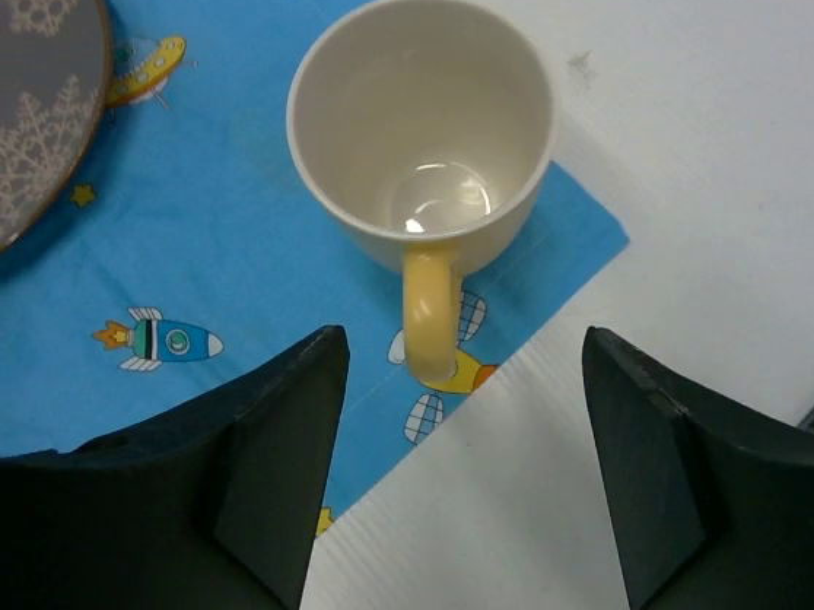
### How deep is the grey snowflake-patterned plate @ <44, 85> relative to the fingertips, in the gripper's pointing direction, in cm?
15.5 cm in the pointing direction.

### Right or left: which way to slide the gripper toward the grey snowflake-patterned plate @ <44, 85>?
left

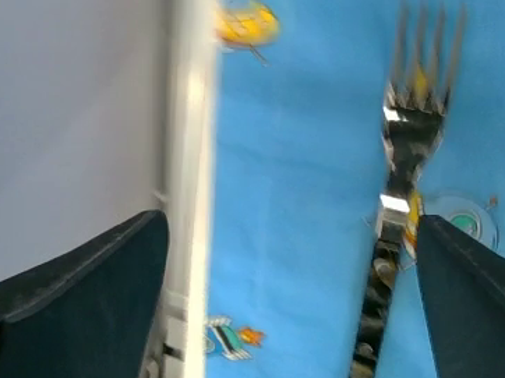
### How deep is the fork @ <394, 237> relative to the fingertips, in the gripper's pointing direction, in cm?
3.8 cm in the pointing direction.

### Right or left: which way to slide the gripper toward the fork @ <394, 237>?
right

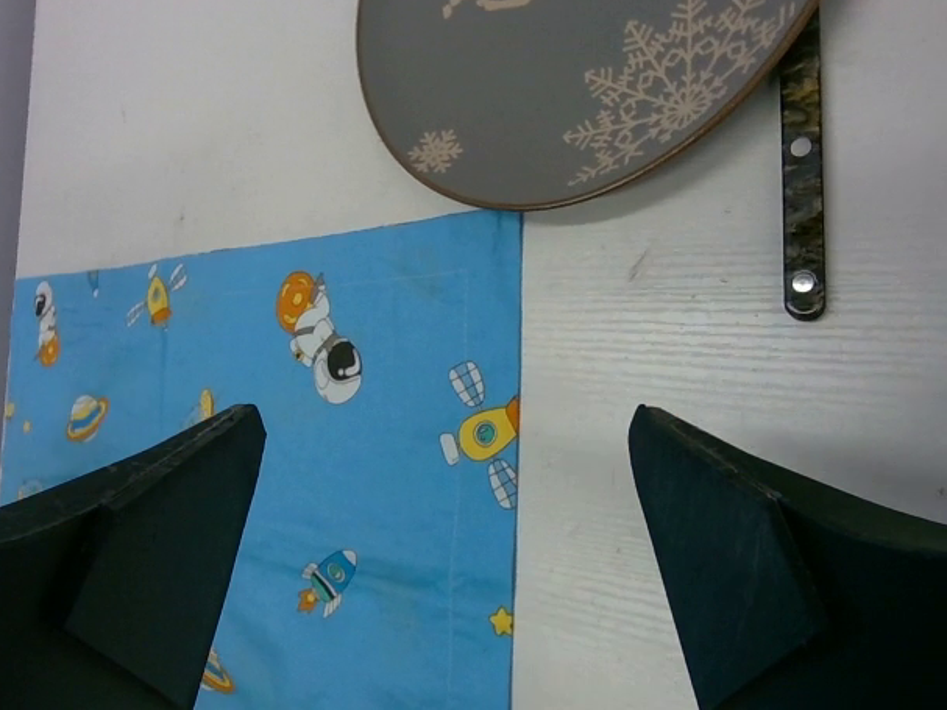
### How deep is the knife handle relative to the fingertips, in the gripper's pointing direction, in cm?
9.1 cm in the pointing direction.

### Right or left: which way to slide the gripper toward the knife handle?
right

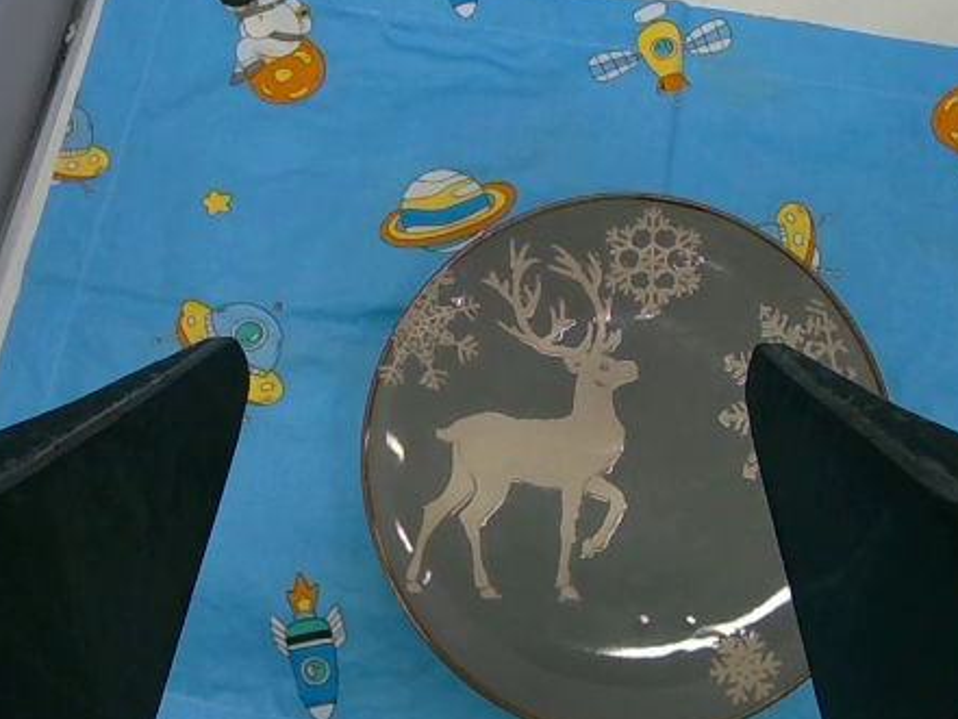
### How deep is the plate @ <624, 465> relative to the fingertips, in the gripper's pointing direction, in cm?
7.5 cm in the pointing direction.

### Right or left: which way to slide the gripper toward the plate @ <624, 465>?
right

